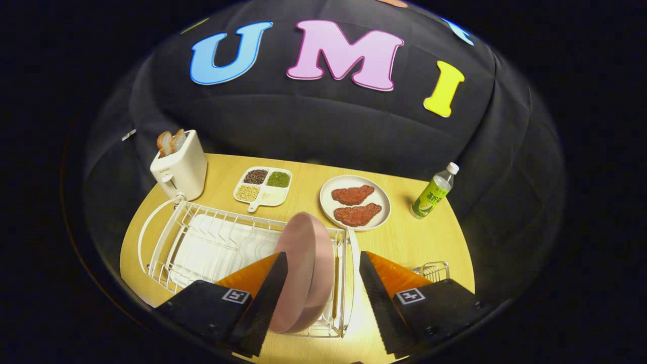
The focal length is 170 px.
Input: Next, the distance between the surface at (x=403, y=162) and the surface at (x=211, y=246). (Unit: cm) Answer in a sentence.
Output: The distance separating the surface at (x=403, y=162) and the surface at (x=211, y=246) is roughly 79.5 centimeters.
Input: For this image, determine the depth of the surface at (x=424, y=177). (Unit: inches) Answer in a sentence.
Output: From the viewpoint of this photo, the surface at (x=424, y=177) is 31.2 inches away.
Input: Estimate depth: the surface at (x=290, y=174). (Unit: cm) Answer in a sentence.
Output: The distance from the camera to the surface at (x=290, y=174) is 51.0 centimeters.
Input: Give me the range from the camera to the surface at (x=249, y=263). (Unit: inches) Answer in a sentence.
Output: Seen from the camera, the surface at (x=249, y=263) lies at a depth of 11.3 inches.
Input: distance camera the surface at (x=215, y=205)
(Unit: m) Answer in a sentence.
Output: The surface at (x=215, y=205) sits 0.386 meters from the camera.
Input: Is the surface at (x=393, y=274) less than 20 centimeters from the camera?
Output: Yes
